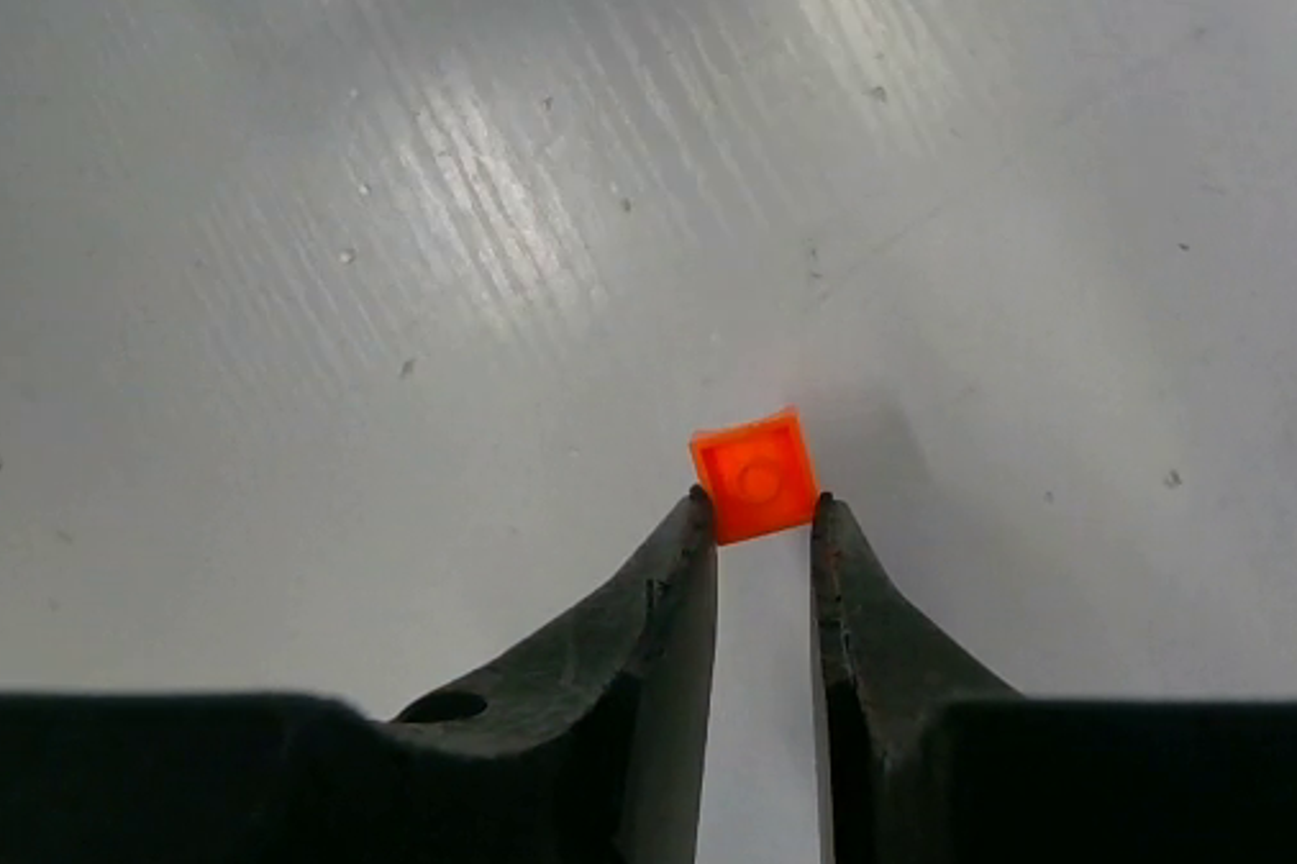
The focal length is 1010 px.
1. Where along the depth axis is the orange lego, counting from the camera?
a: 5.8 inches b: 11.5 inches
a
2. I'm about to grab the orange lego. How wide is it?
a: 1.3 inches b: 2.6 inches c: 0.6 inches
c
